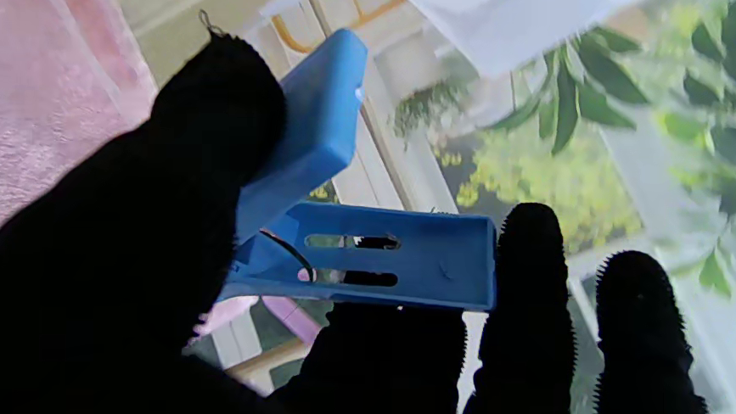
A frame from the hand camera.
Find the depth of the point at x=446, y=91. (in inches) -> 21.2 inches
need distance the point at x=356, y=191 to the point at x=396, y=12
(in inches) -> 8.9 inches
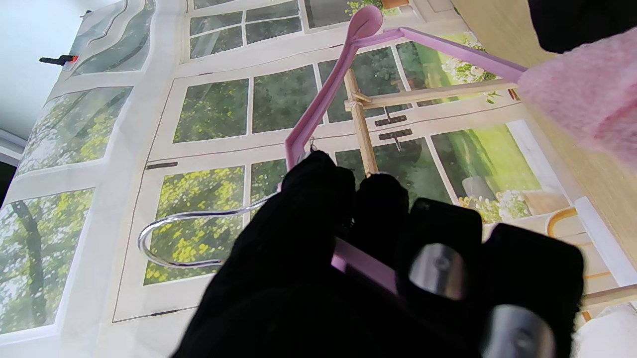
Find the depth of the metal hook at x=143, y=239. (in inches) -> 19.8 inches
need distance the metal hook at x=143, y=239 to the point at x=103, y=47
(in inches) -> 26.0 inches
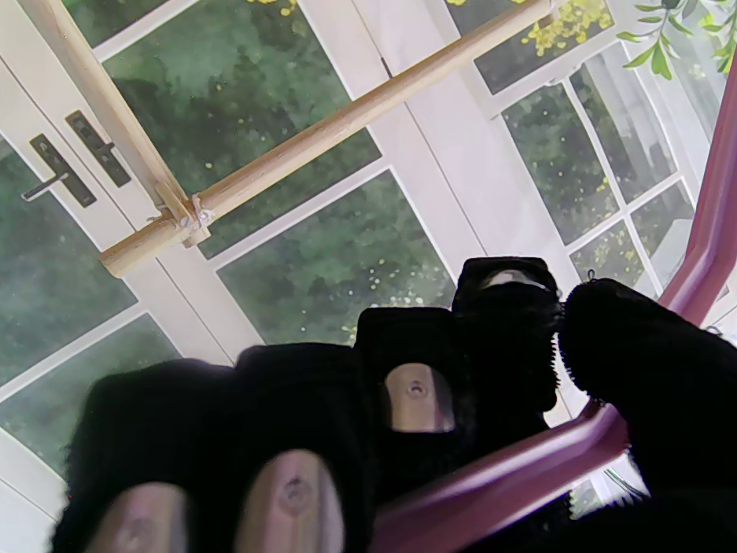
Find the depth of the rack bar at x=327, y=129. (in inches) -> 9.7 inches
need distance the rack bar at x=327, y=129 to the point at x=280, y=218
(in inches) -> 9.6 inches
